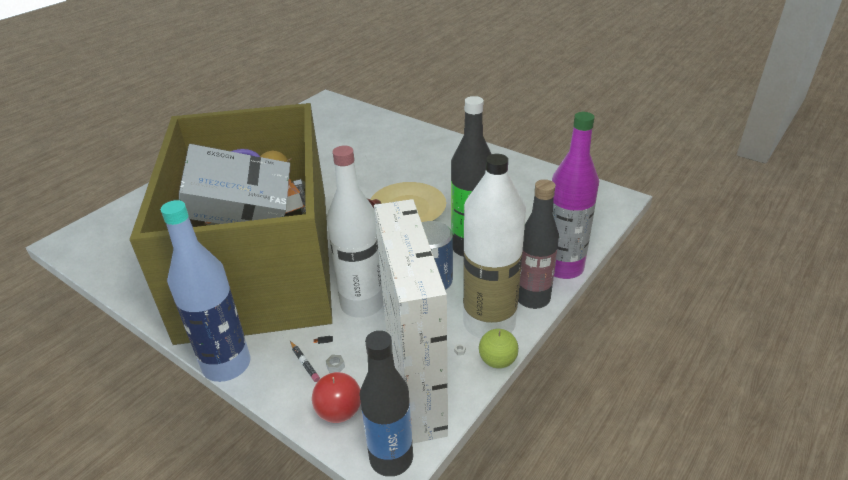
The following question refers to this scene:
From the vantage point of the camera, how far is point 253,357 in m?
1.00

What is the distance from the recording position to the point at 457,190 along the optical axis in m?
1.09

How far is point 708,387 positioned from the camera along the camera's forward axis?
1.74 meters

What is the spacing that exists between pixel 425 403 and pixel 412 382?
0.05 meters

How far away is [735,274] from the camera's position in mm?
2092

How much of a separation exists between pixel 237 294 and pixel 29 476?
1.06 metres

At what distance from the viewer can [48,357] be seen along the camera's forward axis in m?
1.90

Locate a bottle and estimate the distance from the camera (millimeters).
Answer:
[492,250], 897 millimeters

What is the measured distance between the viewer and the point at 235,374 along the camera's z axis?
96.4 cm

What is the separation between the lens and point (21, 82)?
3498mm

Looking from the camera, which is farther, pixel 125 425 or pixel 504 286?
pixel 125 425

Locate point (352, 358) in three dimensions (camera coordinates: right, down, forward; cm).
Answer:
(-11.3, 18.7, 99.1)

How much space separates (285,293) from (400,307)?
1.146 ft

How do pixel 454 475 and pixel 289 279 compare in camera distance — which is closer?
pixel 289 279

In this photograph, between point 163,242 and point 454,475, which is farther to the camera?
point 454,475

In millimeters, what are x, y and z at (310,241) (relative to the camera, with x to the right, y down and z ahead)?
(-169, 2, 939)

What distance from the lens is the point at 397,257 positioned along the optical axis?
75.7cm

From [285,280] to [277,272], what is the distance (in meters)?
0.02
